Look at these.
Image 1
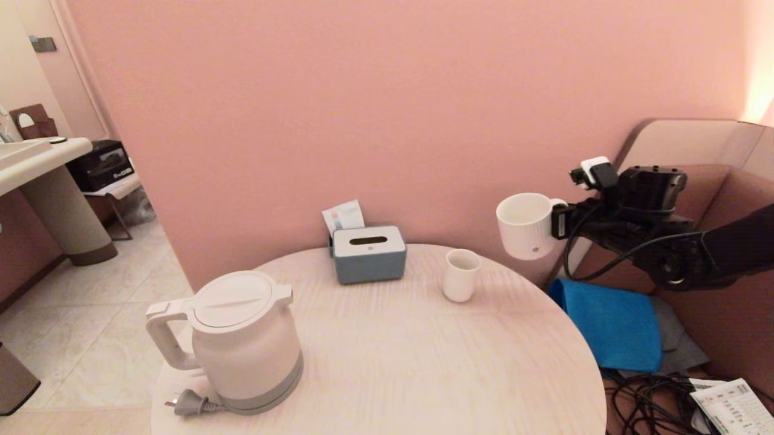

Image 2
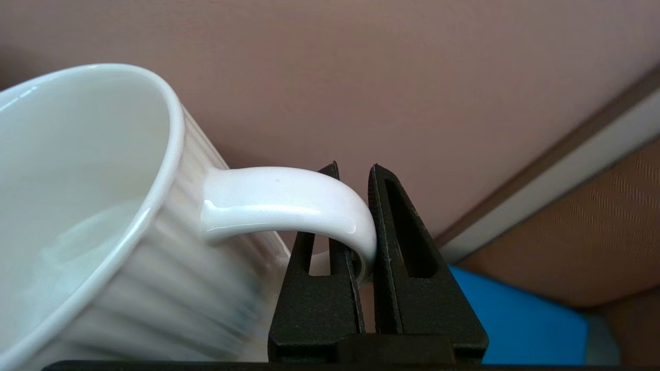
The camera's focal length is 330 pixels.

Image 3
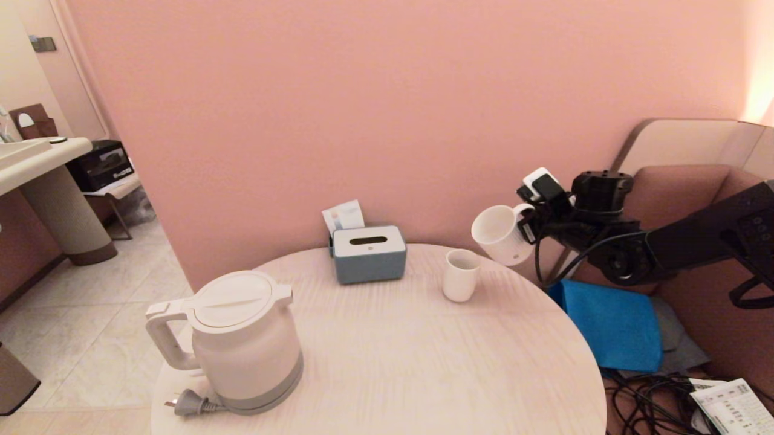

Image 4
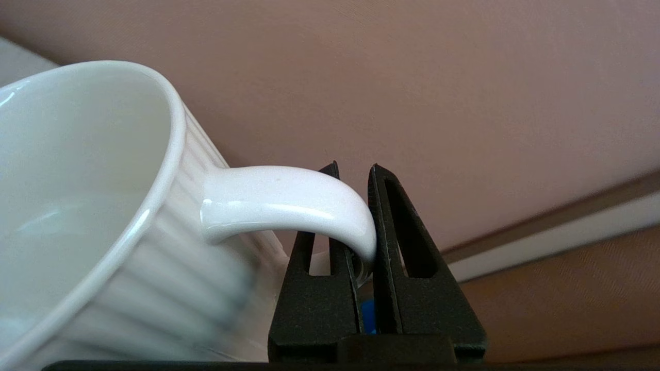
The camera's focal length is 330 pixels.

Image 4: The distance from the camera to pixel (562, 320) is 404 mm.
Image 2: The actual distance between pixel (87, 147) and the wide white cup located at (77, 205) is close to 24 mm.
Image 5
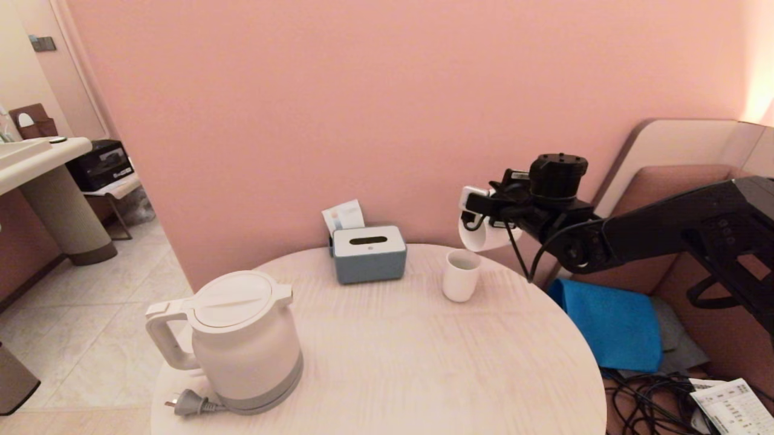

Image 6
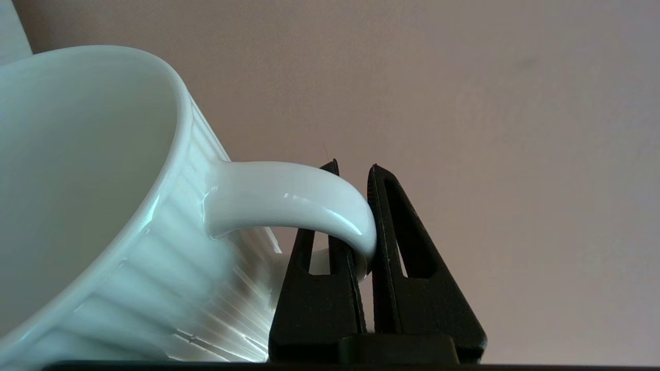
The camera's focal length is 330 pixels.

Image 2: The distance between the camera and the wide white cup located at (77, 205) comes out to 123 mm.
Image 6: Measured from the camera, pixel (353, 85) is 240 mm away.
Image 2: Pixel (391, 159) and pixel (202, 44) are 236 mm apart.
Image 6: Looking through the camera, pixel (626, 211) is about 271 mm away.
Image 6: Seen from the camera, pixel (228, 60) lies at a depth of 238 mm.
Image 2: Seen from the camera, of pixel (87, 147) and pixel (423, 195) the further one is pixel (423, 195).
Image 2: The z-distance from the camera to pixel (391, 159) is 401 mm.
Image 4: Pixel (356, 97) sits 278 mm from the camera.
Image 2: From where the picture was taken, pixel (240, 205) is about 75 mm away.
